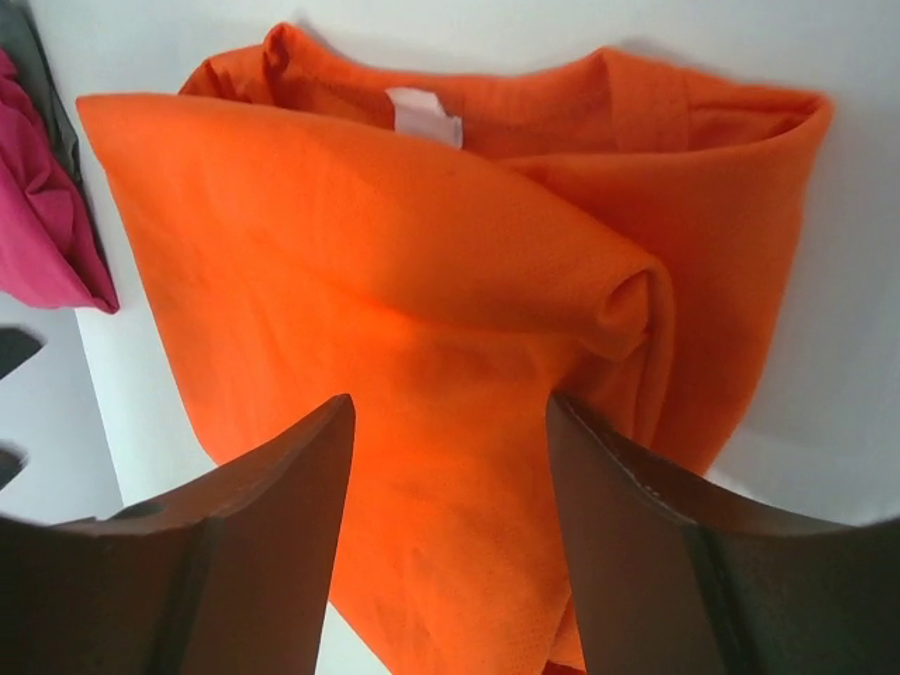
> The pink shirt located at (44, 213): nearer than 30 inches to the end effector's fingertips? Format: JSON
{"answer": true}
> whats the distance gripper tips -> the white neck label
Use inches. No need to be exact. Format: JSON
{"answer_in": 3}
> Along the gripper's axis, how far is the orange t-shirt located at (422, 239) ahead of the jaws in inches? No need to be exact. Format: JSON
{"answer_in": 1}
